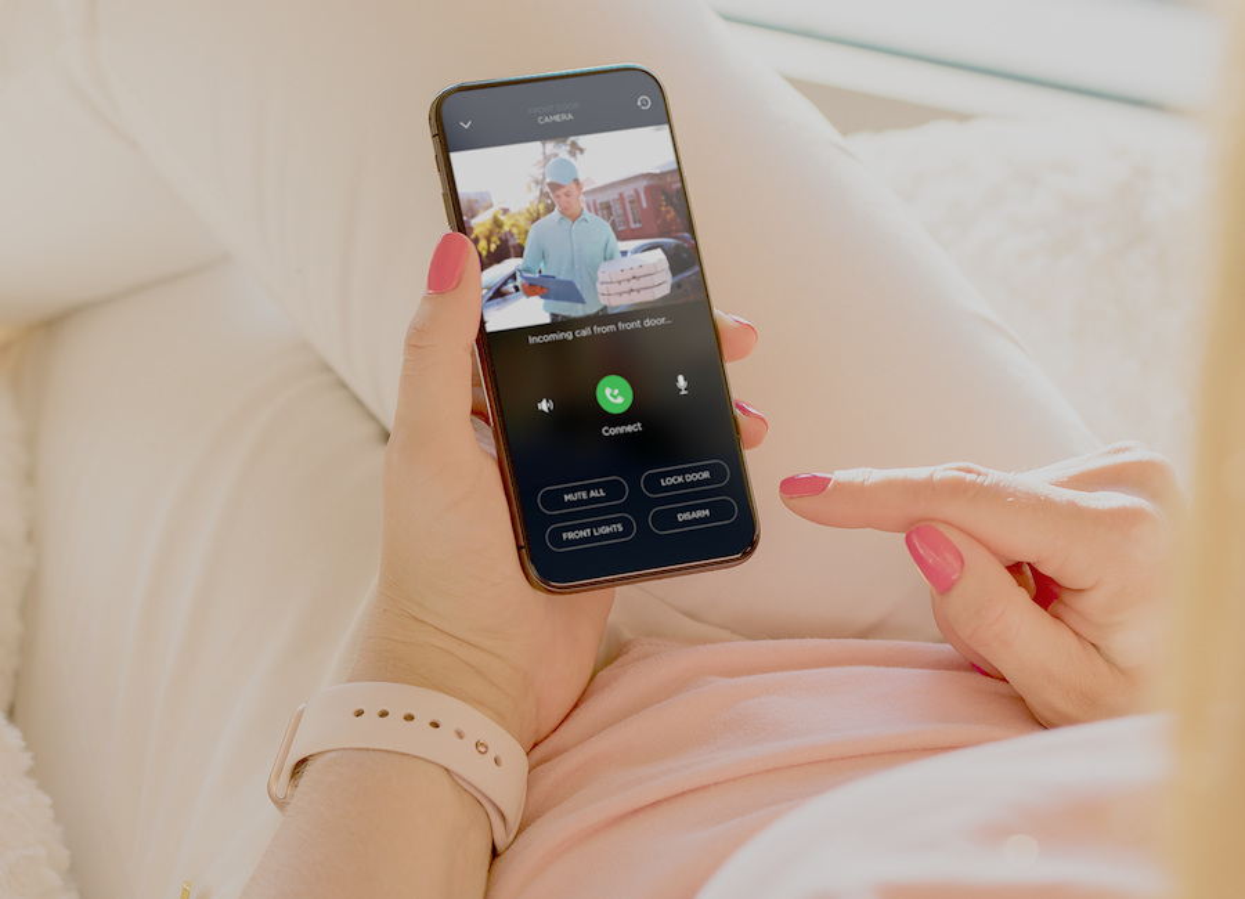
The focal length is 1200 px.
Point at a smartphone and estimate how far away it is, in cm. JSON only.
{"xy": [595, 327], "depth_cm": 34.3}
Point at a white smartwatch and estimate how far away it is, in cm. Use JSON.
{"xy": [412, 736], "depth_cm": 30.7}
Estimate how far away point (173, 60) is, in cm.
37.1
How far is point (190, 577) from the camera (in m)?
0.38
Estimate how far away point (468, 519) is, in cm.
32.8
